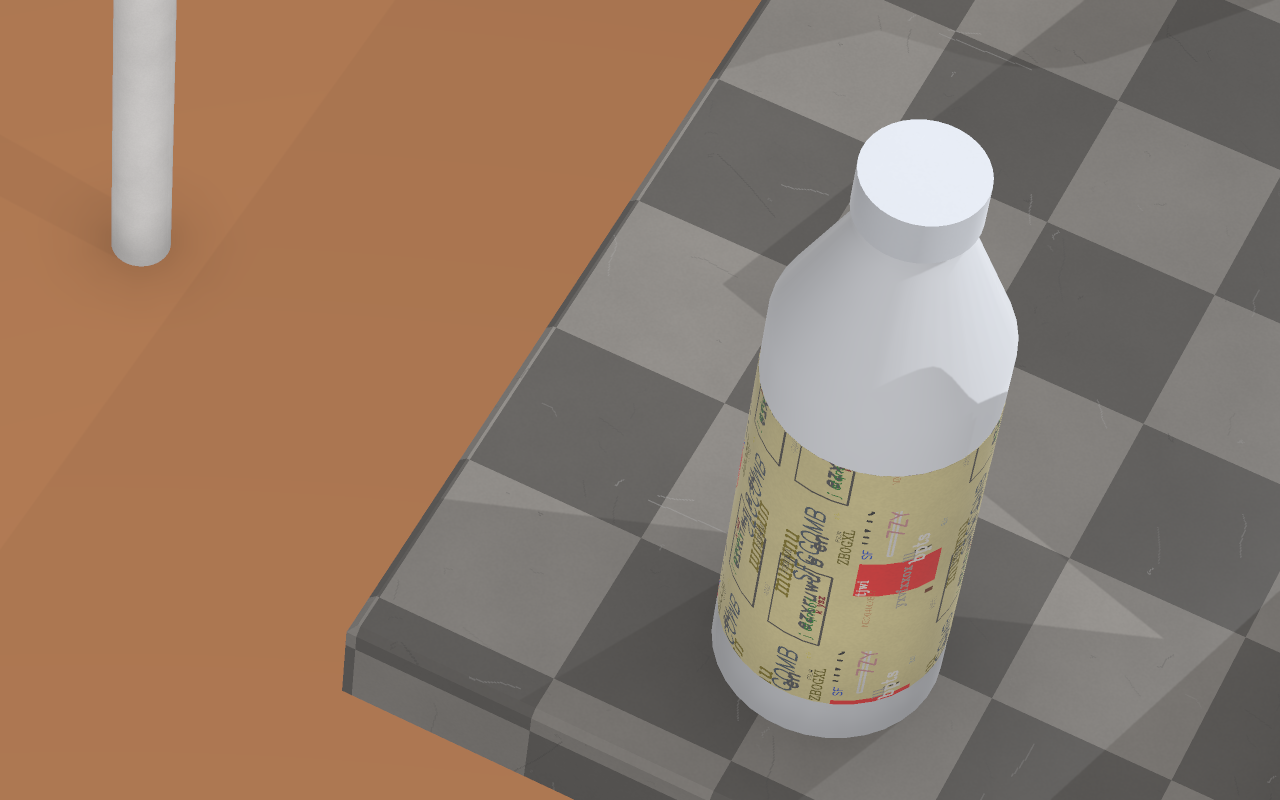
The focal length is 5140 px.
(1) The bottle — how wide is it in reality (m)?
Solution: 0.056 metres
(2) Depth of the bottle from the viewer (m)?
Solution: 1.149 metres
